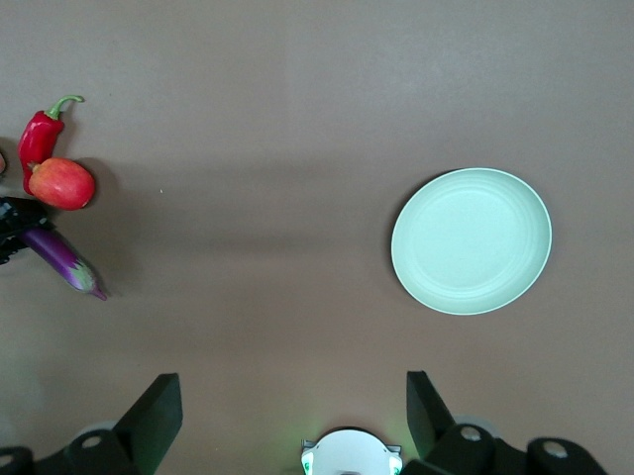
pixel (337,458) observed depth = 66.3 cm
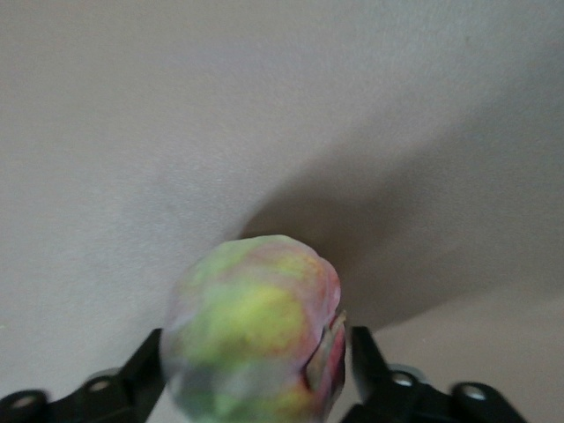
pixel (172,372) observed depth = 11.0 cm
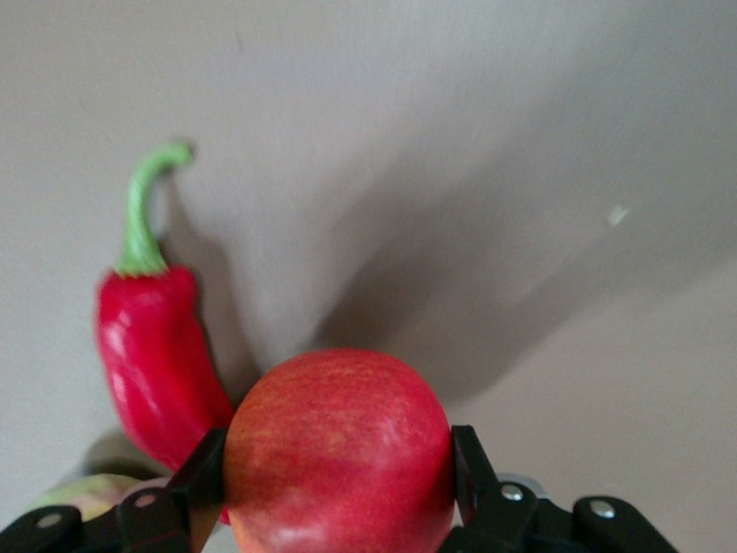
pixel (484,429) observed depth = 20.8 cm
